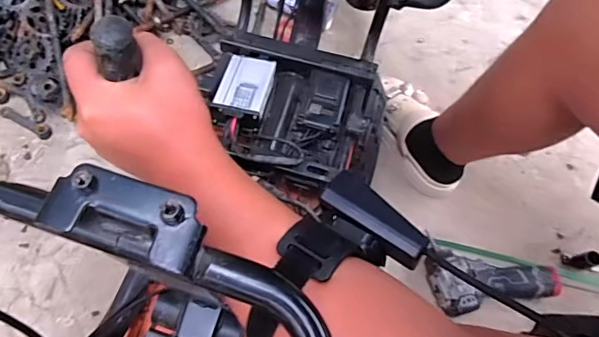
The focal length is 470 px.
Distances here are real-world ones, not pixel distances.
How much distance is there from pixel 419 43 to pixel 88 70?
0.950 meters

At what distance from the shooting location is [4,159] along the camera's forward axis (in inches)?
32.95

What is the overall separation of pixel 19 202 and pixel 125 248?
60mm

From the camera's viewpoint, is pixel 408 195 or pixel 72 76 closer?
pixel 72 76

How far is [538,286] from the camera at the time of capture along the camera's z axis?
32.79 inches

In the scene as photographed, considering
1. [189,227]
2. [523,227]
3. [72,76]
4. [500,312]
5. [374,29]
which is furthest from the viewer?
[523,227]

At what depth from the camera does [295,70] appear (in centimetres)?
69.3

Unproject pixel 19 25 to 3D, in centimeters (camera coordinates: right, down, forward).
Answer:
(-57.4, -29.3, 88.4)

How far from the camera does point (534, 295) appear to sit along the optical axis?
2.718 ft

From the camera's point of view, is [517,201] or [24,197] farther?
[517,201]

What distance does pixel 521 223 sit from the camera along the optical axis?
0.951 m

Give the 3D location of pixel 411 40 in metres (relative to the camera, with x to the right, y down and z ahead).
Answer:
(0.254, -0.297, 1.115)

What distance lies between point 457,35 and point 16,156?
998 millimetres

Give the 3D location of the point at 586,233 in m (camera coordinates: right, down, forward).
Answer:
(0.516, 0.116, 0.949)

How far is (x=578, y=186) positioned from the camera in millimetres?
991

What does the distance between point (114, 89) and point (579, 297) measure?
88.2 cm

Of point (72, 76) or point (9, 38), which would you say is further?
point (9, 38)

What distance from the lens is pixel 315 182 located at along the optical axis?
0.598 meters

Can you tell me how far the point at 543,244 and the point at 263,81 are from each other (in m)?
0.627

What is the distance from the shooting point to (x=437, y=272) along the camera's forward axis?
0.817 m

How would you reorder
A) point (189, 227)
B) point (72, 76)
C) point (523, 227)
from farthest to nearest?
point (523, 227) > point (72, 76) > point (189, 227)

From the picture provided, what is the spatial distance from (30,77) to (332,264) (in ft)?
2.855

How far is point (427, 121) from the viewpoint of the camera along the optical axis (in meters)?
0.891
